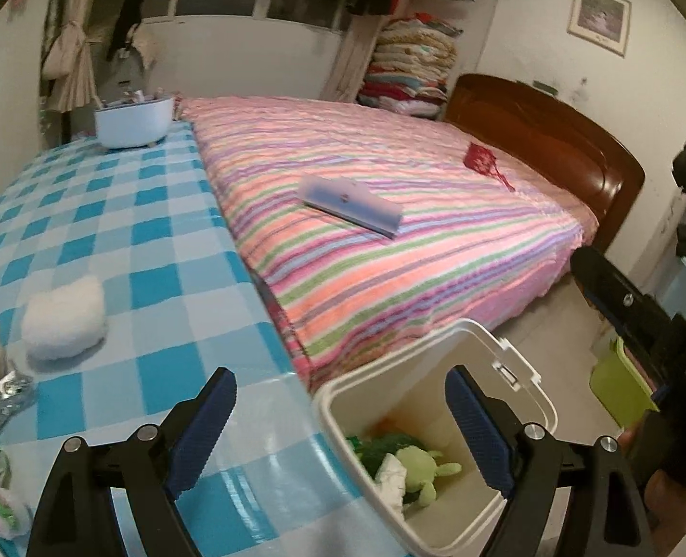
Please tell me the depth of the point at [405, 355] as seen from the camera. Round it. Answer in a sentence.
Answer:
As far as I can tell, the point at [405, 355] is 10 inches from the camera.
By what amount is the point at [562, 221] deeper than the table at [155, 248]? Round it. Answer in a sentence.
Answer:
The point at [562, 221] sits deeper in the scene than the table at [155, 248], by 24 inches.
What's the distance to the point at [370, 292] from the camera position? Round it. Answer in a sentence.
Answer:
The distance from the camera to the point at [370, 292] is 13 inches.
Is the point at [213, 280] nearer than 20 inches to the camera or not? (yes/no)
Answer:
yes
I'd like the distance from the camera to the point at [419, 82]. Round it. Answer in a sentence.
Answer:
From the lens, the point at [419, 82] is about 79 inches away.
